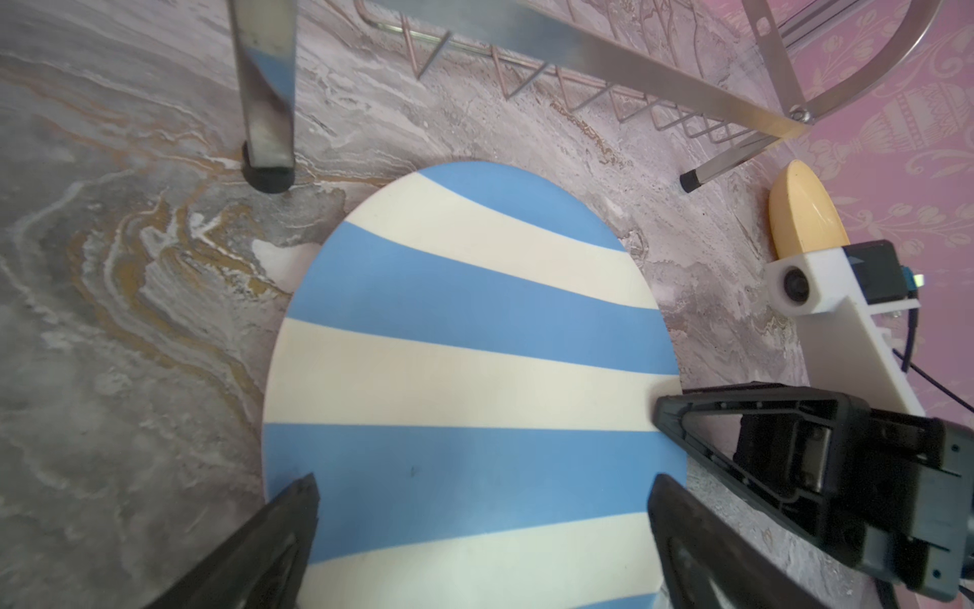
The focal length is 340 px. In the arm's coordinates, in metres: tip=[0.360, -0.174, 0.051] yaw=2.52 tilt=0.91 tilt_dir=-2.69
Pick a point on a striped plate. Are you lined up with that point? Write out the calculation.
Striped plate: pixel (475, 362)
Going straight down, the gripper lands at: (433, 478)
Error right in the picture ~ 0.017 m
Error up in the picture ~ 0.038 m
Picture right, in the arm's axes = (cos(yaw), sin(yaw)) = (cos(2.52), sin(2.52)) = (-0.813, 0.582)
Picture up, in the arm's axes = (-sin(yaw), cos(yaw)) = (-0.582, -0.813)
Move = error right * picture right + error up * picture up = 0.017 * (-0.813, 0.582) + 0.038 * (-0.582, -0.813) = (-0.036, -0.021) m
Target = tip + move = (0.360, -0.174) + (-0.036, -0.021) = (0.324, -0.195) m
Distance to move = sqrt((-0.036)**2 + (-0.021)**2) = 0.042 m
Lined up (within 0.02 m)? 0.042 >= 0.02, so no
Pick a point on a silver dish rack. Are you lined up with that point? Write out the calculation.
Silver dish rack: pixel (512, 32)
Going straight down, the gripper lands at: (433, 478)
Error right in the picture ~ -0.014 m (measured in the arm's xy plane; from this camera angle, the point appears right of the landing spot)
Error up in the picture ~ 0.106 m
Picture right, in the arm's axes = (cos(yaw), sin(yaw)) = (cos(2.52), sin(2.52)) = (-0.813, 0.582)
Picture up, in the arm's axes = (-sin(yaw), cos(yaw)) = (-0.582, -0.813)
Move = error right * picture right + error up * picture up = -0.014 * (-0.813, 0.582) + 0.106 * (-0.582, -0.813) = (-0.050, -0.094) m
Target = tip + move = (0.360, -0.174) + (-0.050, -0.094) = (0.310, -0.268) m
Distance to move = sqrt((-0.050)**2 + (-0.094)**2) = 0.106 m
Lined up (within 0.02 m)? 0.106 >= 0.02, so no
